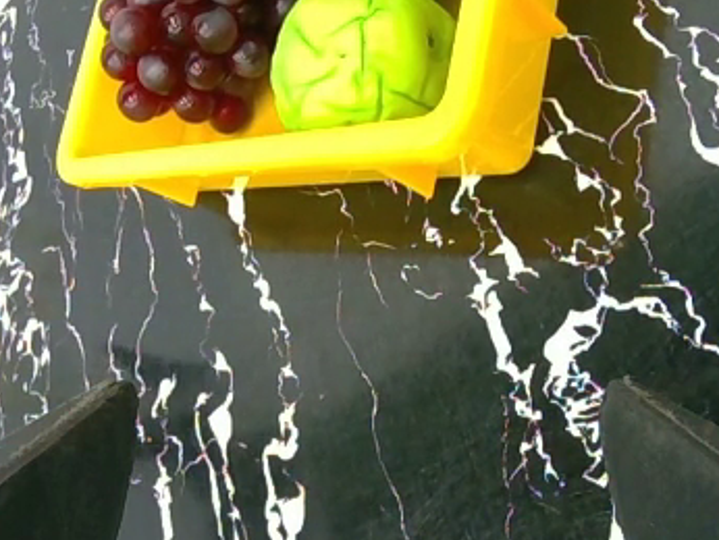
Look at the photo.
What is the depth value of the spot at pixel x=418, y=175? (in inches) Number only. 11.8
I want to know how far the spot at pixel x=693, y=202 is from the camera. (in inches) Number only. 10.0
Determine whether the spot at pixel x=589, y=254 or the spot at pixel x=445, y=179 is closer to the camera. spot at pixel x=589, y=254
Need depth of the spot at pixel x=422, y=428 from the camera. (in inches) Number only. 11.7
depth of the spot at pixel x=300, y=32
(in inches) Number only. 11.5
